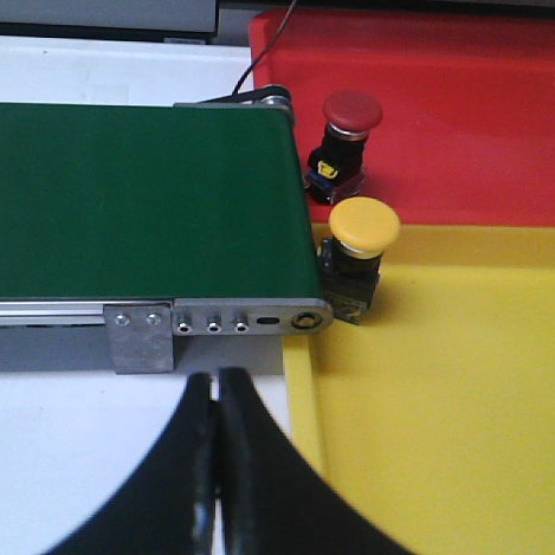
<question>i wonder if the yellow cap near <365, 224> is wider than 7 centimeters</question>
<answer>Nope.</answer>
